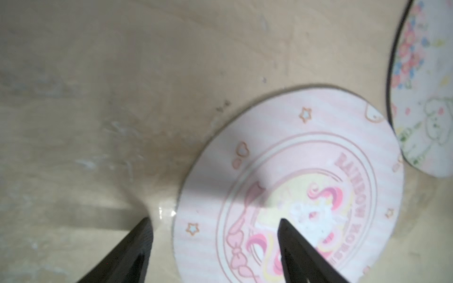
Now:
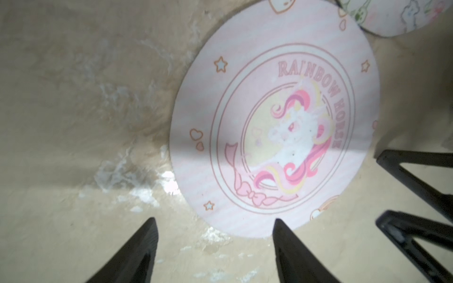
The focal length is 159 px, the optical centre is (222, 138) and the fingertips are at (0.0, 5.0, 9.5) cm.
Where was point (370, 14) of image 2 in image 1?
[427, 159]
